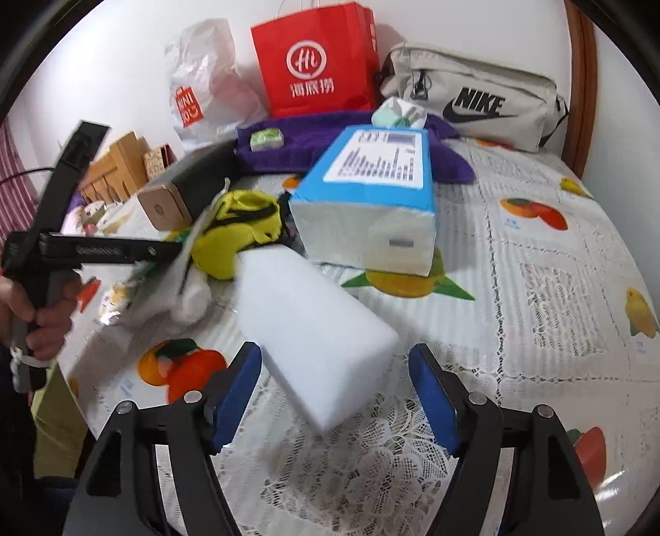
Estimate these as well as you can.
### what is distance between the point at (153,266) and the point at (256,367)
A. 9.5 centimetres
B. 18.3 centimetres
B.

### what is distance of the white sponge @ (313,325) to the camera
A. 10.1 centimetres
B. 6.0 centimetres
A.

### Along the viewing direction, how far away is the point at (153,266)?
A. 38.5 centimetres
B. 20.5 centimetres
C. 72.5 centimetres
B.

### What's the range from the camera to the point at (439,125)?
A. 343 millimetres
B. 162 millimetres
A.

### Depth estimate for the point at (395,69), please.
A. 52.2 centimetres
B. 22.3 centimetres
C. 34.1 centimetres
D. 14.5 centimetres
C.

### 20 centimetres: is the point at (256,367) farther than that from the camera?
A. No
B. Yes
A.

